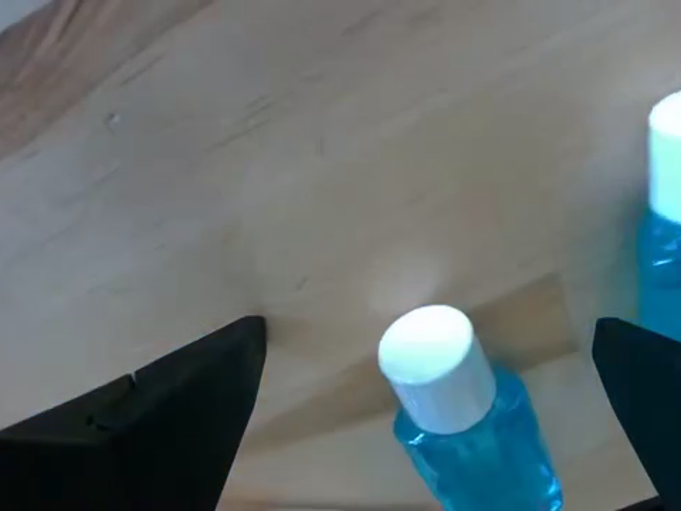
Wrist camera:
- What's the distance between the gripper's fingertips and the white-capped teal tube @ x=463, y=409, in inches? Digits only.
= 0.7
